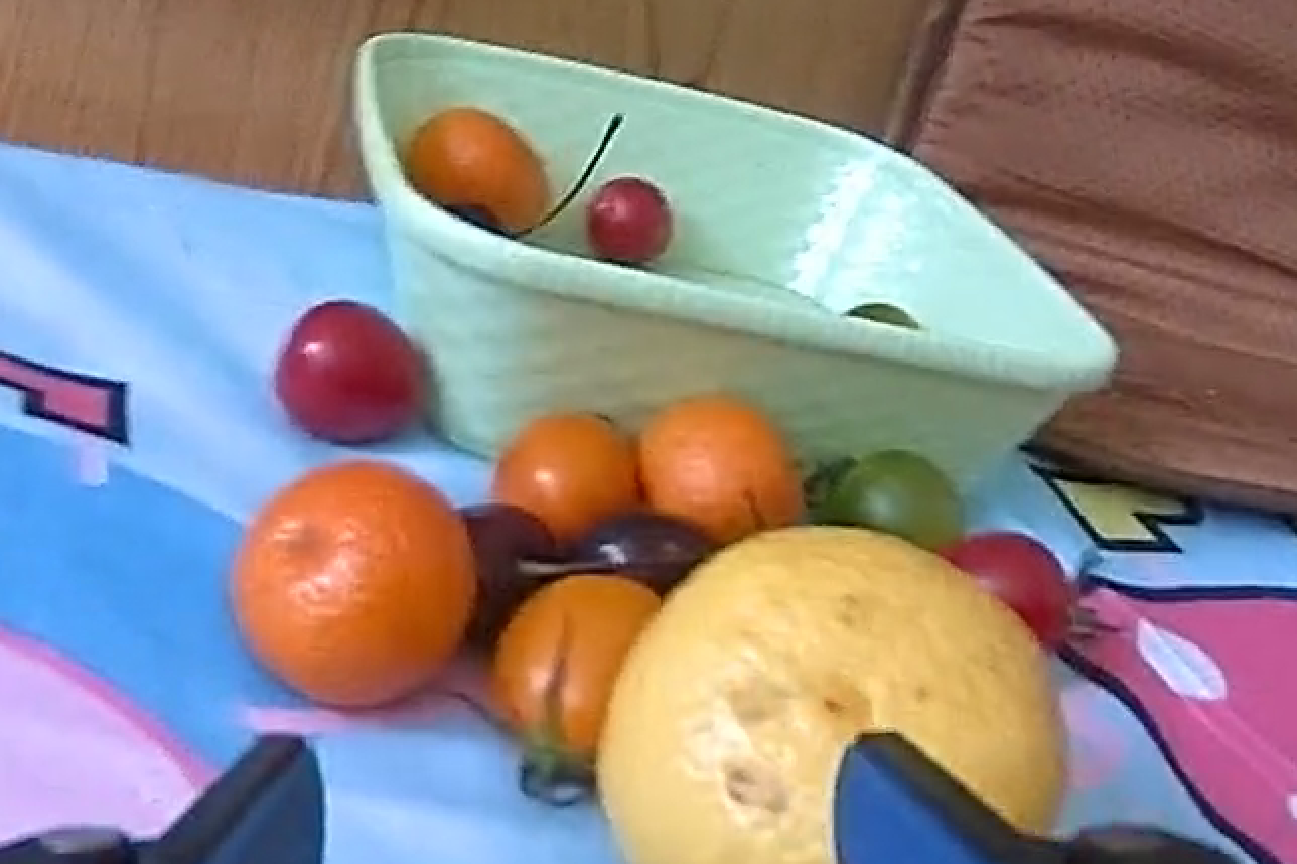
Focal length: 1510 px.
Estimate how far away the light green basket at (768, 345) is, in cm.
32.3
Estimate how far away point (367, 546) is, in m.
0.229
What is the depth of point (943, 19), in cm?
48.2
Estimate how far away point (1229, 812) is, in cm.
27.7
